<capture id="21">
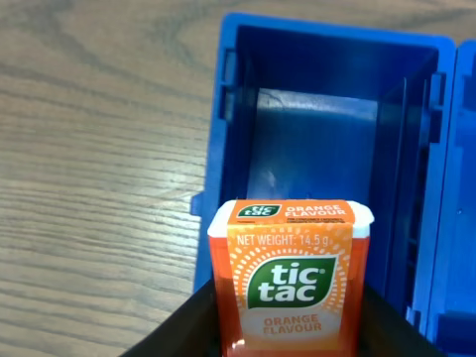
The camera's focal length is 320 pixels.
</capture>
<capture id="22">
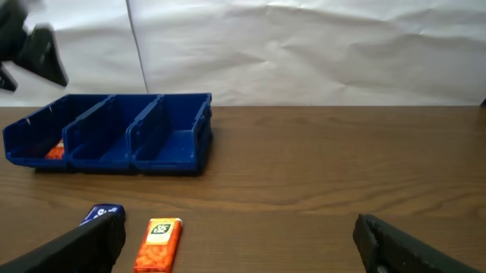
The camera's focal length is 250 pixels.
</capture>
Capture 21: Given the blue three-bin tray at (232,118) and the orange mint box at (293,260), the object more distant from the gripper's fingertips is the blue three-bin tray.
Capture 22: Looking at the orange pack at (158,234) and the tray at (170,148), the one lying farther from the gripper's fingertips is the tray.
